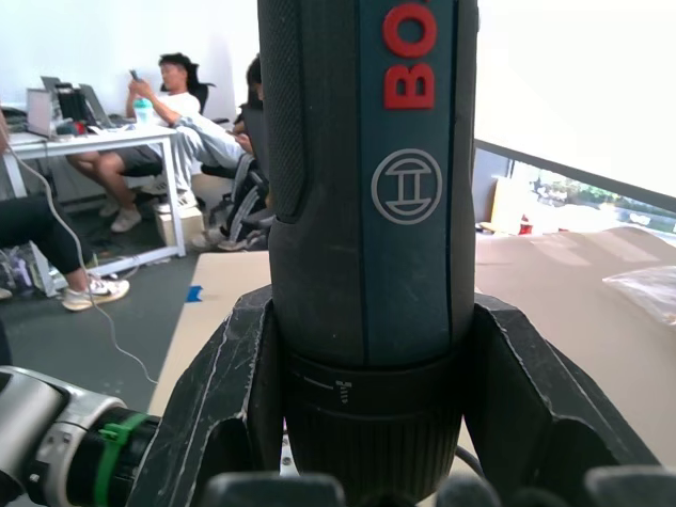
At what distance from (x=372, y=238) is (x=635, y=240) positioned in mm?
828

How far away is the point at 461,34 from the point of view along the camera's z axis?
0.198 feet

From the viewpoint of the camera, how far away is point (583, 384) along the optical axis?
61 mm

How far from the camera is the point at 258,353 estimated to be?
0.067m

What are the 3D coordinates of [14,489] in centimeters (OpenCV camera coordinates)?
(-18.5, 13.5, 24.0)

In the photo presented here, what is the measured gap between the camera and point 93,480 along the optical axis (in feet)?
0.758

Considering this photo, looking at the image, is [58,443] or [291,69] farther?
[58,443]

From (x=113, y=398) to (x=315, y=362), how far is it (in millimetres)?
245

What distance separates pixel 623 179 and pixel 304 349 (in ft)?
3.651

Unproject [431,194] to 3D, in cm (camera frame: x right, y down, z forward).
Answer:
(1.4, -0.9, 6.4)

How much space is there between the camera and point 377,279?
6.6 cm

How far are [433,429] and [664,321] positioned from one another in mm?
544

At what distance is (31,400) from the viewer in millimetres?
250

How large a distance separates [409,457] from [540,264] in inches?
25.57

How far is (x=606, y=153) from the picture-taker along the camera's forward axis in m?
0.995

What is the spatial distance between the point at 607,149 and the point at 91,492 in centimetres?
115.3

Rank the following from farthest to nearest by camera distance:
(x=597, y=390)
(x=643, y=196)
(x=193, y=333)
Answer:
1. (x=643, y=196)
2. (x=193, y=333)
3. (x=597, y=390)

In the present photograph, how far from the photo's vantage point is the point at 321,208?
65 millimetres

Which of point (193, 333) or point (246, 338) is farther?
point (193, 333)

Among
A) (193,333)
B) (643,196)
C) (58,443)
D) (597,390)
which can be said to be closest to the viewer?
(597,390)

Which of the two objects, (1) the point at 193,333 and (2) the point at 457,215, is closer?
(2) the point at 457,215

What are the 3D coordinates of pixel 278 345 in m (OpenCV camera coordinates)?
(-0.011, 0.017, 0.080)

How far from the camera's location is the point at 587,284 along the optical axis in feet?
1.918
